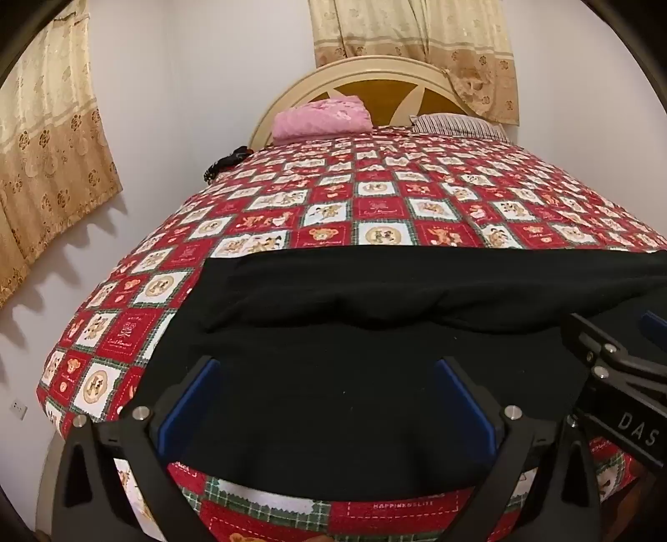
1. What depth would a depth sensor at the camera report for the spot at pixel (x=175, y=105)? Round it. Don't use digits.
One hundred thirty-eight centimetres
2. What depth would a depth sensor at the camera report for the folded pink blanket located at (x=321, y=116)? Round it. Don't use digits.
One hundred twenty-three centimetres
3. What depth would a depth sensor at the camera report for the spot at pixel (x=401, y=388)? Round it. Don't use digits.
Eighteen centimetres
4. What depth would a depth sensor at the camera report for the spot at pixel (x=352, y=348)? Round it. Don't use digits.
Twenty-two centimetres
